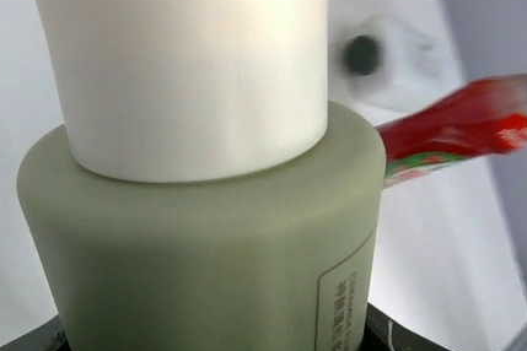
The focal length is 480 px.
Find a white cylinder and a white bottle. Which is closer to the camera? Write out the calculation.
White cylinder: at (188, 46), depth ≈ 6.1 cm
White bottle: at (396, 64), depth ≈ 45.7 cm
Comparison: 6.1 < 45.7
Closer: white cylinder
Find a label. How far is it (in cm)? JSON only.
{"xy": [343, 286], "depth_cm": 7.9}
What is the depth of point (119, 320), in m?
0.07
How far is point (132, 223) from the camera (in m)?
0.07
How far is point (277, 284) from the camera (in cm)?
7.0
